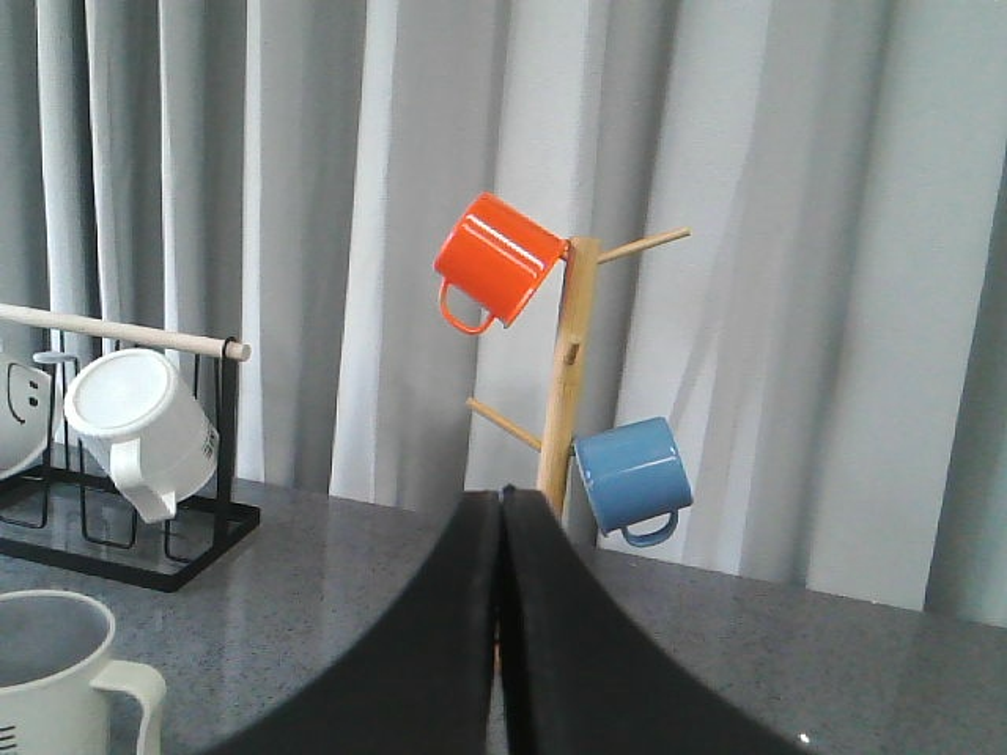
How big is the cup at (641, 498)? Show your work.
Actual size: about 9.2 cm
Opposite edges: (618, 429), (656, 544)
Size in the image = sqrt((656 - 618)^2 + (544 - 429)^2) = 121 px
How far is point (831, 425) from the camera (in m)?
0.659
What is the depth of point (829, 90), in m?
0.615
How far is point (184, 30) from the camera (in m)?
0.730
